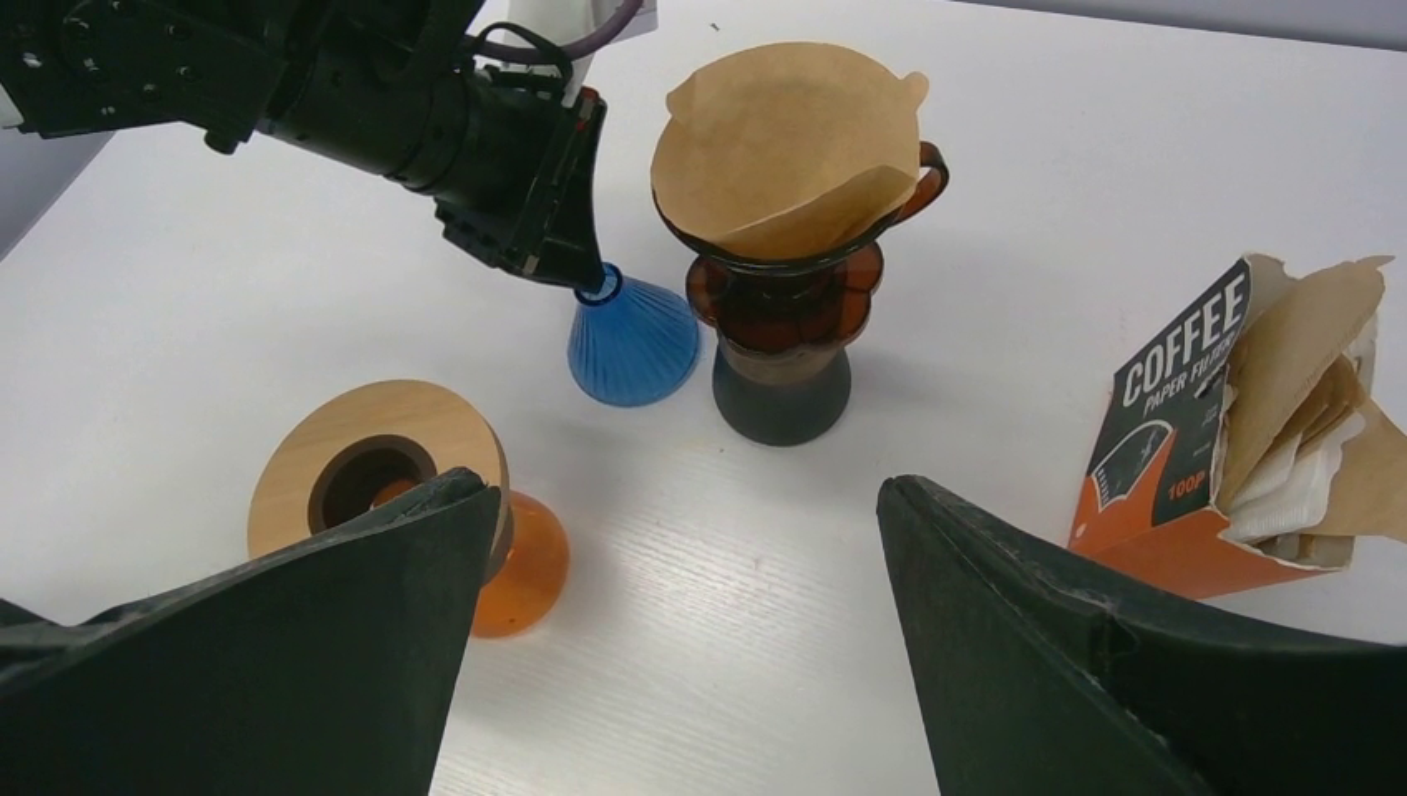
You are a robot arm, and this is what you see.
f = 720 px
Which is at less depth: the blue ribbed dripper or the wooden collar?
wooden collar
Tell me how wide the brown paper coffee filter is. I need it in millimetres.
101
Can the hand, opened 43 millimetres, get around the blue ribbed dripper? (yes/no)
No.
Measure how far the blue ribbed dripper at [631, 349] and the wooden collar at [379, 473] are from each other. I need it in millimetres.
181
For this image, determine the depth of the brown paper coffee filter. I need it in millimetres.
321
